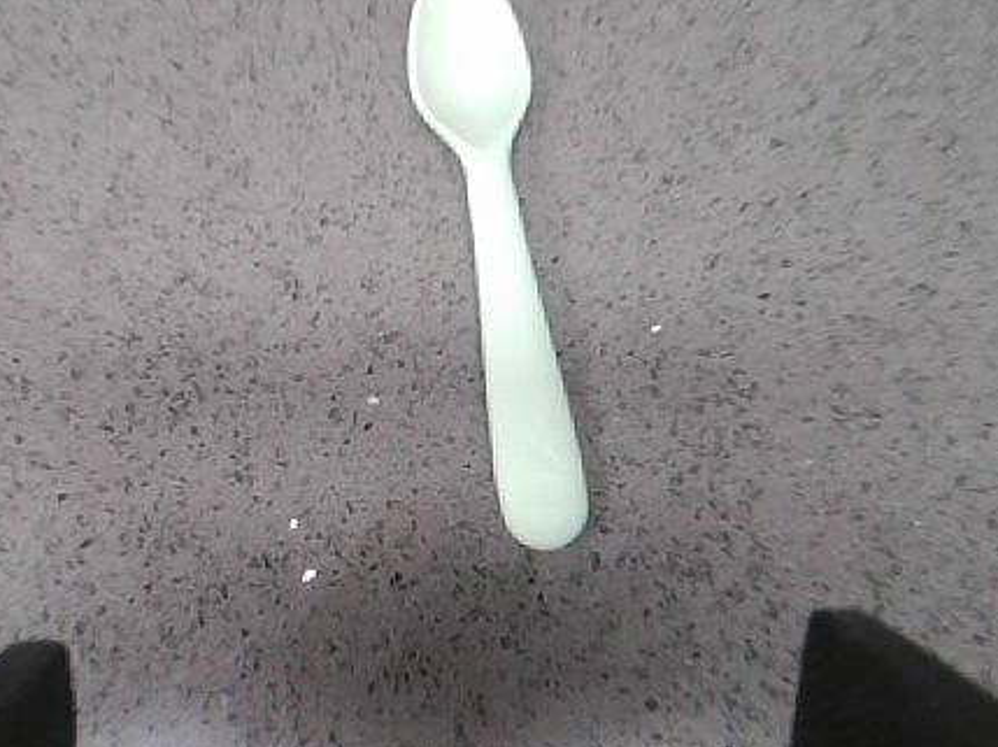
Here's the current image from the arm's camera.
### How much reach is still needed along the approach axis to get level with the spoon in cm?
21.5 centimeters along the approach axis.

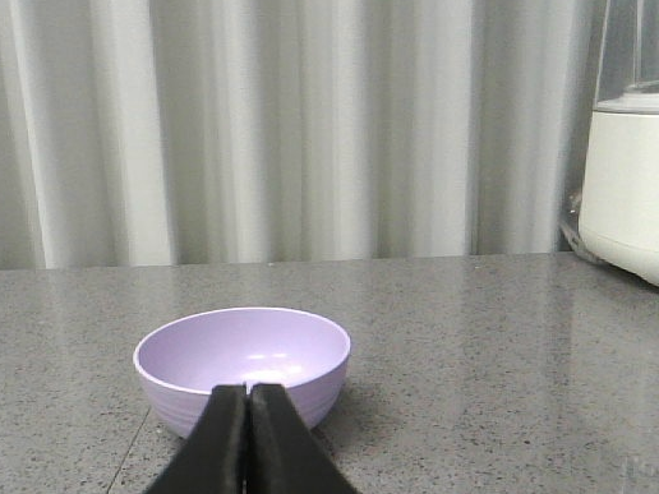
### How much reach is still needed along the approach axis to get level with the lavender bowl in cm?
29.4 centimeters along the approach axis.

